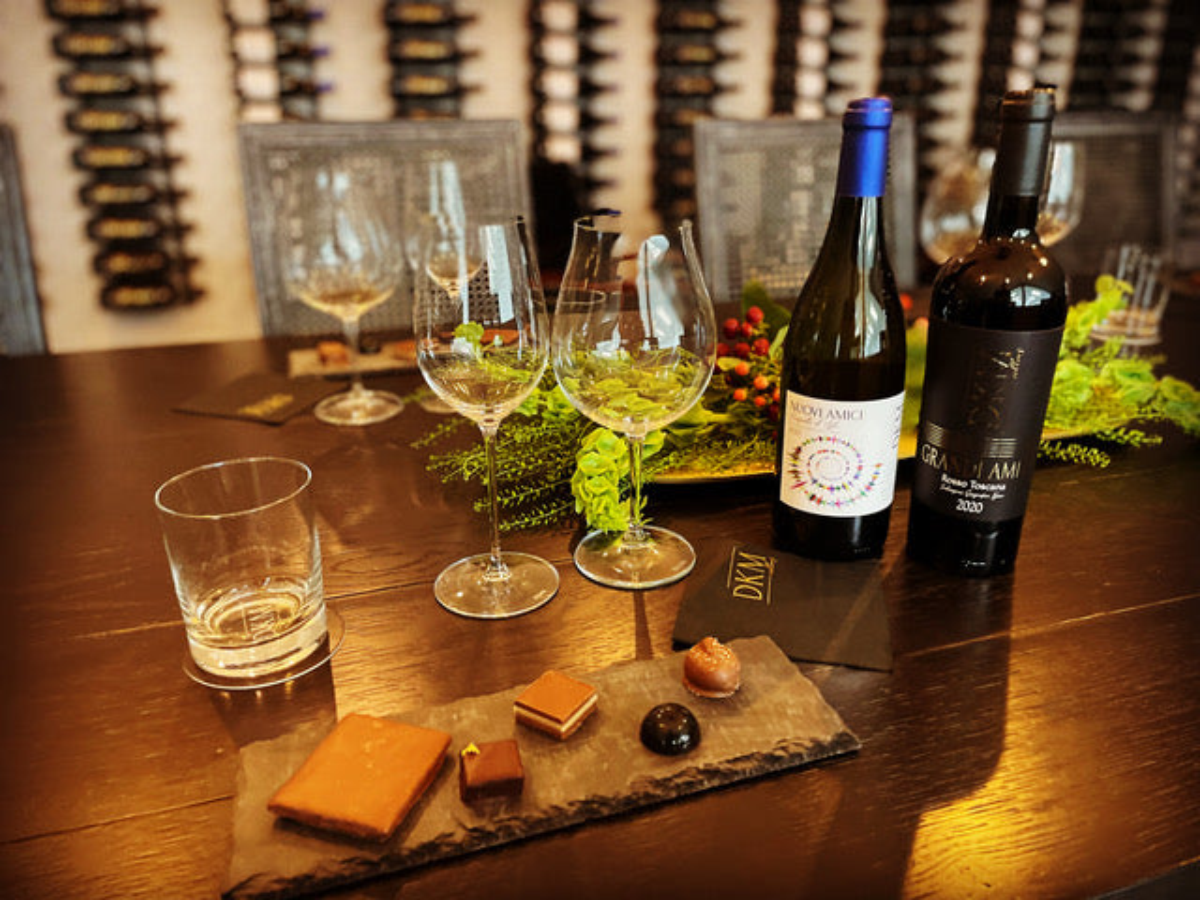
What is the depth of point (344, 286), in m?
1.195
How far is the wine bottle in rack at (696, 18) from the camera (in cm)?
400.0
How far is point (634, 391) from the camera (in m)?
0.708
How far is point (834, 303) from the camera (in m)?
0.760
